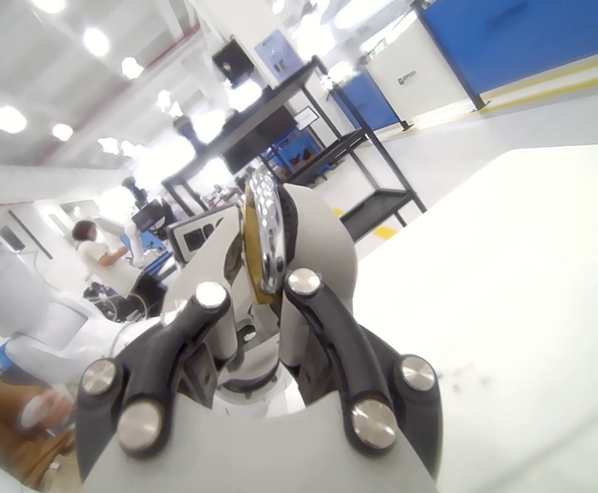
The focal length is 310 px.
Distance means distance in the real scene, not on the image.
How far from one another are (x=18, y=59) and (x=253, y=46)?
2.847 m

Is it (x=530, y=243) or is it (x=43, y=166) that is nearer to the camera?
(x=530, y=243)

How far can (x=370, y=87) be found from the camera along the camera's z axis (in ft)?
12.662

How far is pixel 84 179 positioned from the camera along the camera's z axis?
5.360 metres

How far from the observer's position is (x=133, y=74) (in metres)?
4.550

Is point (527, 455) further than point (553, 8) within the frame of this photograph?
No

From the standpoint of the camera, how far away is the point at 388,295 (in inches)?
19.66

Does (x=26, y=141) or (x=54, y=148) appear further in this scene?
(x=54, y=148)

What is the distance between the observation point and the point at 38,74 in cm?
344.0

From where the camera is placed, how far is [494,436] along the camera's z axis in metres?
0.263

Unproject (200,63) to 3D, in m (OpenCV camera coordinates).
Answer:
(-1.647, -3.115, 4.830)

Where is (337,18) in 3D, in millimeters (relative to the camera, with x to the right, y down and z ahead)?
(666, -3780, 4776)

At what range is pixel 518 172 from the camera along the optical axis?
1.739ft

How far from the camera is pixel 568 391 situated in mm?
252

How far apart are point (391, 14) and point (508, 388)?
225.94 inches

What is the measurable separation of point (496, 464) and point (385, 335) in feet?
0.641

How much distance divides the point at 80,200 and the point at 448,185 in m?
6.176

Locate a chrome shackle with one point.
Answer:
(267, 236)
